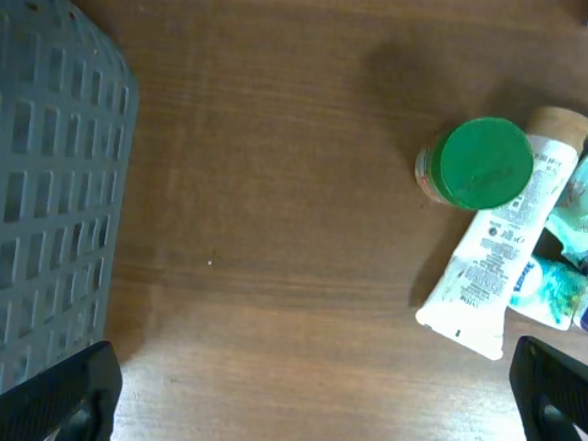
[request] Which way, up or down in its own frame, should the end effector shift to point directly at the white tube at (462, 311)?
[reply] Down
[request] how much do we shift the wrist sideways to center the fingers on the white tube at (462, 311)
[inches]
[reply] Right by 5 in
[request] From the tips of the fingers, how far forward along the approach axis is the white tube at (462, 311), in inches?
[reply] Approximately 8 in
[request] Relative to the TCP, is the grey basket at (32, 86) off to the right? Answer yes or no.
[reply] No
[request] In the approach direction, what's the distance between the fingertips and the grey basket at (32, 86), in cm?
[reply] Approximately 15 cm
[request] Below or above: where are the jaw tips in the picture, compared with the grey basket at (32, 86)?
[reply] Below
